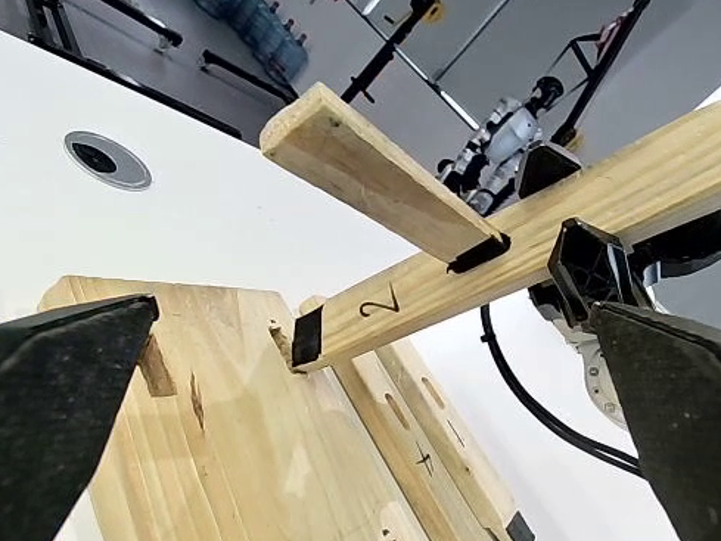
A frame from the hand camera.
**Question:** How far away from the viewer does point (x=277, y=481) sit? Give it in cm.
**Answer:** 20.8 centimeters

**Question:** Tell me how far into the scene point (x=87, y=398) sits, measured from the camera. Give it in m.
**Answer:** 0.076 meters

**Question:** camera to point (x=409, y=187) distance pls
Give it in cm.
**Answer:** 15.3 centimeters

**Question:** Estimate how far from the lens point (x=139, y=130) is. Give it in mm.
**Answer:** 393 millimeters

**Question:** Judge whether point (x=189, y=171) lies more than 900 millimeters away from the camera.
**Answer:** nope

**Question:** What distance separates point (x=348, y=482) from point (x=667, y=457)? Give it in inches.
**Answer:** 7.7 inches

